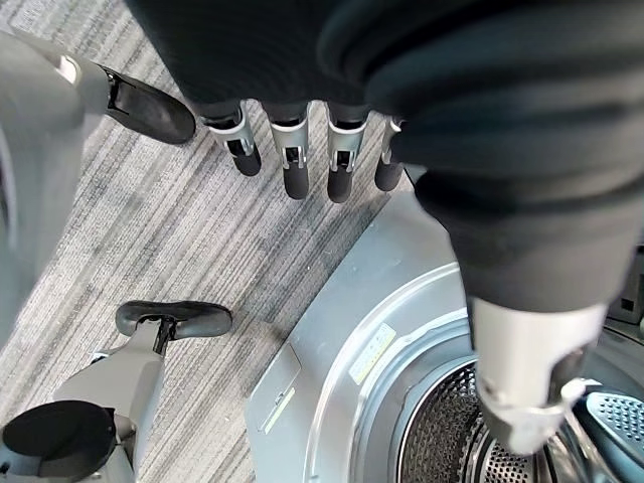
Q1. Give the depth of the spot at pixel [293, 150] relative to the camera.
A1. 16.0 cm

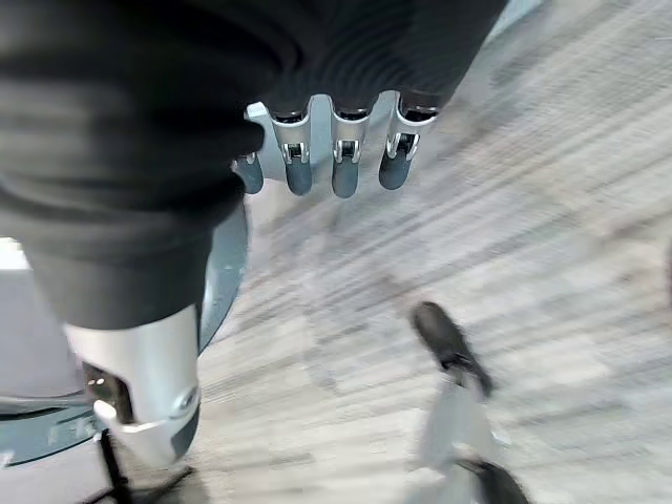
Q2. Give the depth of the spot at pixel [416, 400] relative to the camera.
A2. 62.7 cm

